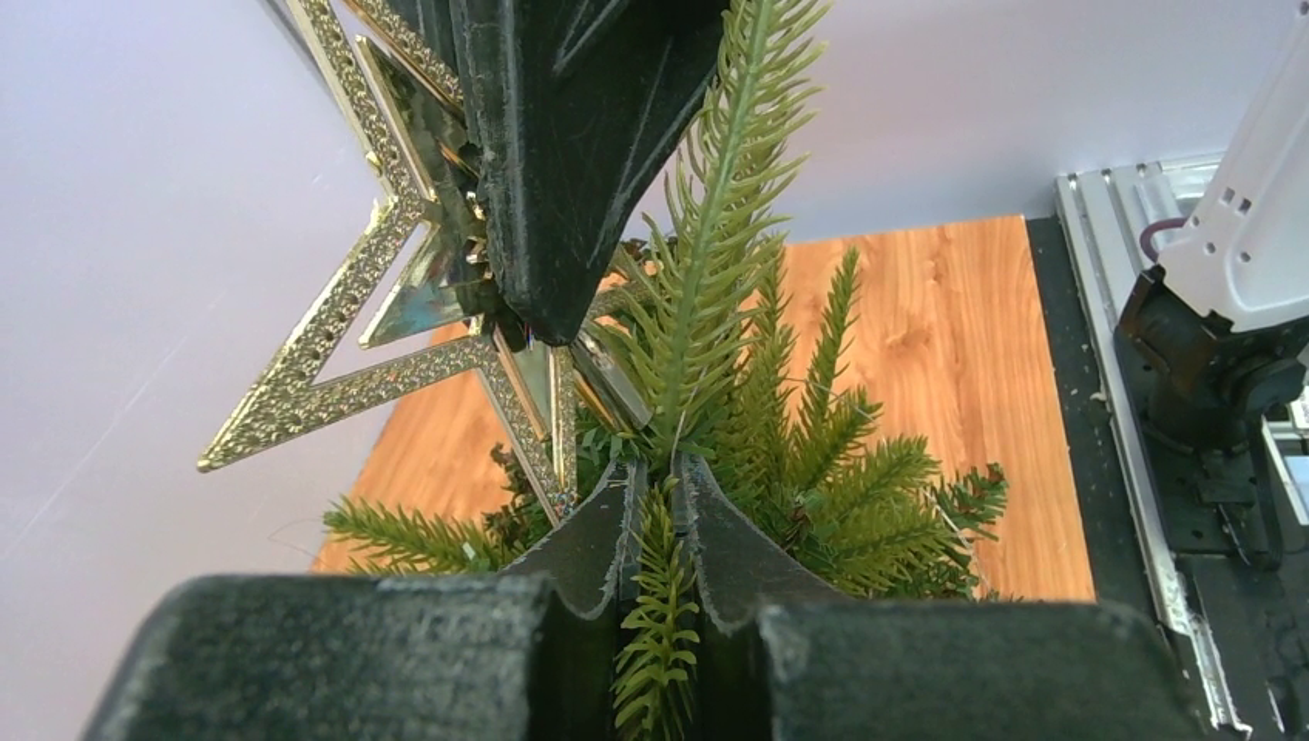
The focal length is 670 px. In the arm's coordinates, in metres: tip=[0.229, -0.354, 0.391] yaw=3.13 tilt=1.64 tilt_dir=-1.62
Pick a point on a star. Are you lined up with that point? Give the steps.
Star: at (392, 85)
Where the gripper would land if it went straight down: (660, 455)
Error right in the picture ≈ 0.001 m
Error up in the picture ≈ -0.008 m (measured in the arm's xy plane; from this camera angle, the point appears above the landing spot)
Picture right, in the arm's axes = (cos(yaw), sin(yaw)) = (cos(3.13), sin(3.13)) = (-1.000, 0.012)
Picture up, in the arm's axes = (-sin(yaw), cos(yaw)) = (-0.012, -1.000)
Move = error right × picture right + error up × picture up = 0.001 × (-1.000, 0.012) + (-0.008) × (-0.012, -1.000) = (-0.001, 0.008) m
Goal = tip + move = (0.229, -0.354) + (-0.001, 0.008) = (0.228, -0.346) m
Length of the move = √((-0.001)² + 0.008²) = 0.008 m
Lined up (within 0.02 m)? 0.008 < 0.02, so yes
